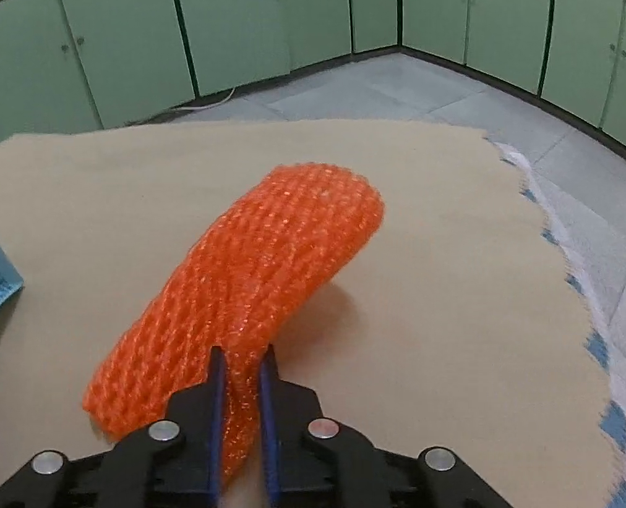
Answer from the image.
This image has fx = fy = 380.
* **the spot at 508,240 distance from the spot at 66,391 (feet):** 0.7
* **more distant of the spot at 66,391 / the spot at 175,65:** spot at 175,65
* **depth at the spot at 508,240 (feet):** 0.6
* **straight-line distance the spot at 175,65 to the spot at 373,382 (feet):** 5.0
* **front-most of the spot at 506,39, the spot at 440,61:** spot at 506,39
* **the spot at 235,60 distance from viewpoint (feet):** 4.8
